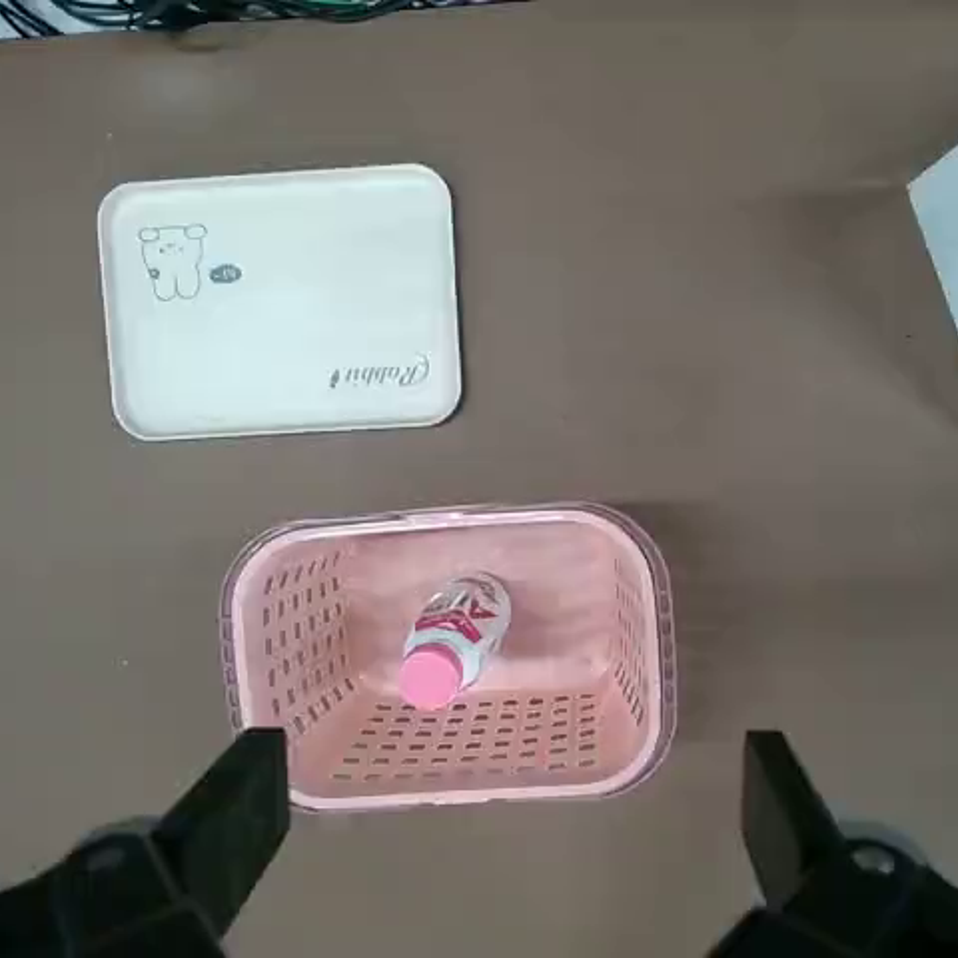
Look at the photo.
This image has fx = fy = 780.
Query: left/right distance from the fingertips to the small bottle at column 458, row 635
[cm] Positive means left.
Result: 7
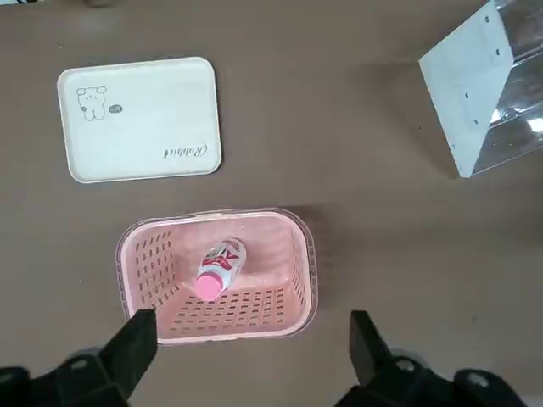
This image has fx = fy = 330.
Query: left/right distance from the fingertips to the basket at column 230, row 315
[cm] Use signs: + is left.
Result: 7
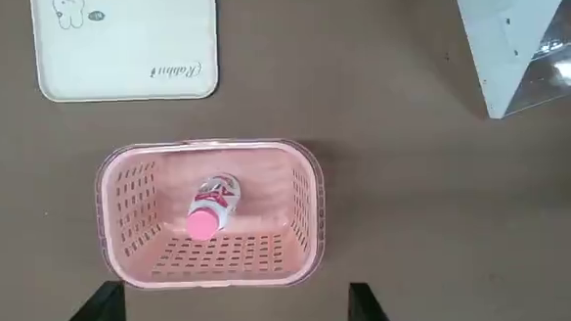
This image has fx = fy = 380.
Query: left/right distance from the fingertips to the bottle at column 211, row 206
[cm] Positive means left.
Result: 6
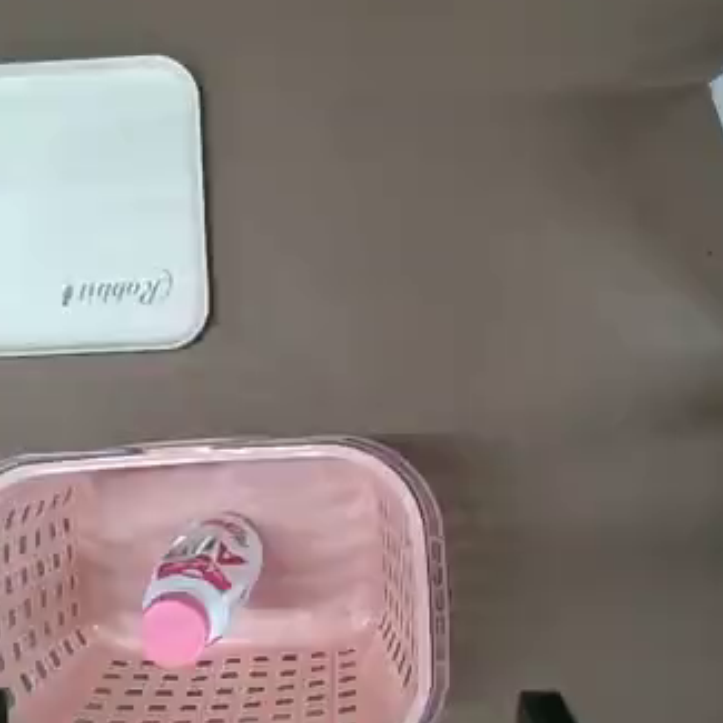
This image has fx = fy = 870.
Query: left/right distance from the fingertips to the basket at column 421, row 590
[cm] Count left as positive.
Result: -6
